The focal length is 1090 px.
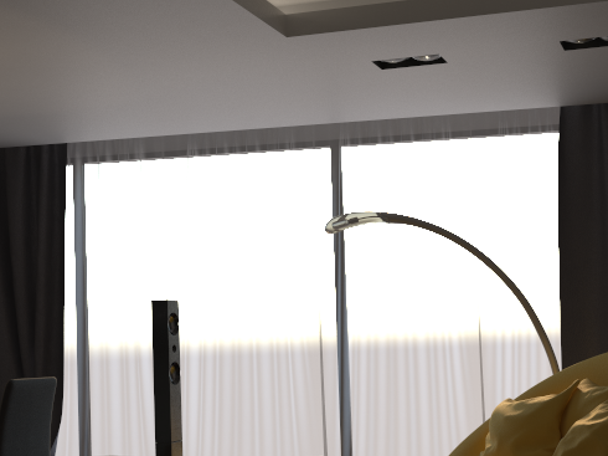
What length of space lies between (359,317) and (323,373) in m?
0.46

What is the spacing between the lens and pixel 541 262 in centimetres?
710

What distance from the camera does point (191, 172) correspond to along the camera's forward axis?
7.84 m

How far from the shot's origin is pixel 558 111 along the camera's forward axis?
7217 millimetres

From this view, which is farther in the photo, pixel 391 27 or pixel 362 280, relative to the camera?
pixel 362 280

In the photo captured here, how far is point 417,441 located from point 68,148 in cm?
324

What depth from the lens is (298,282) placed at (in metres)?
7.60

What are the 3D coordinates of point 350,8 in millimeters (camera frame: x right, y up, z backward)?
(223, 1008, -5112)

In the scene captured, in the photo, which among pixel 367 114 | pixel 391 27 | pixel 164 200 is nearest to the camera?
pixel 391 27

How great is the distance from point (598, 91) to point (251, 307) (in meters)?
2.85

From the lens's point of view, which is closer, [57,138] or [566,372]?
[566,372]

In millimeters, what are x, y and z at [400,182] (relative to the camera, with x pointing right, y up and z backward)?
(661, 315, -7491)

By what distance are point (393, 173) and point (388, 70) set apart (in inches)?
68.6

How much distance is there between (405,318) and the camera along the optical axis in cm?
738

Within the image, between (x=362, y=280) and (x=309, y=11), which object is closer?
(x=309, y=11)

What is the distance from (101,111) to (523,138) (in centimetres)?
270

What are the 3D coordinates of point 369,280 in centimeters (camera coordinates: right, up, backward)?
(45, -36, -748)

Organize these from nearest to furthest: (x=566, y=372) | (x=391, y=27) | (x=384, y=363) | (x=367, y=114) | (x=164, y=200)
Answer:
(x=391, y=27), (x=566, y=372), (x=367, y=114), (x=384, y=363), (x=164, y=200)

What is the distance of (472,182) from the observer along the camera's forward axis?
732 centimetres

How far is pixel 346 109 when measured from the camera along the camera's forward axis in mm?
6738

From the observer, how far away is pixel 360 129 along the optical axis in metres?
7.58

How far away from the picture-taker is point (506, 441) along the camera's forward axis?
520cm

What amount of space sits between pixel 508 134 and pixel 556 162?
376 mm
